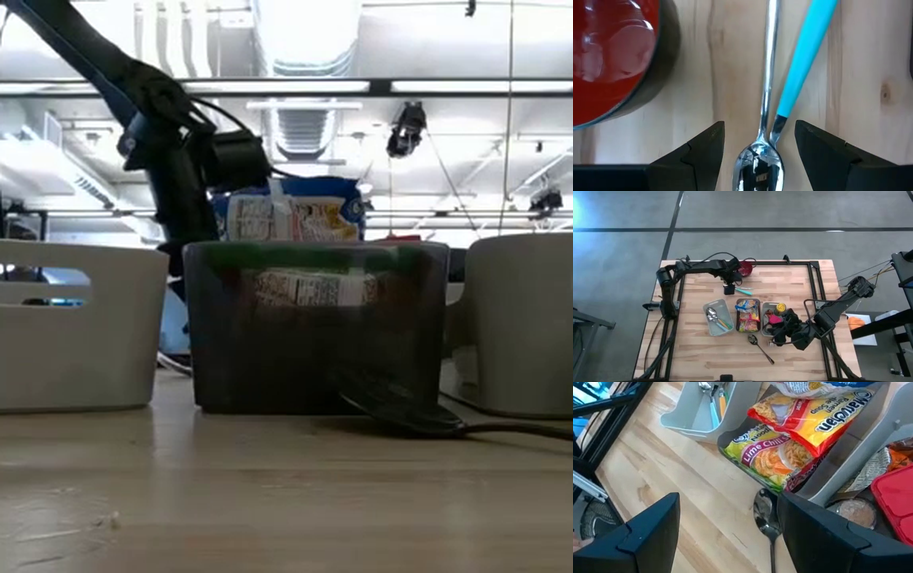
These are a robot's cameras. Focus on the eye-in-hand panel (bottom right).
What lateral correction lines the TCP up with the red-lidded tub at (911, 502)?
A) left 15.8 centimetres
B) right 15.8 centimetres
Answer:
B
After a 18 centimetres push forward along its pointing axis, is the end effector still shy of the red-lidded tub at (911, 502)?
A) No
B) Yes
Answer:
A
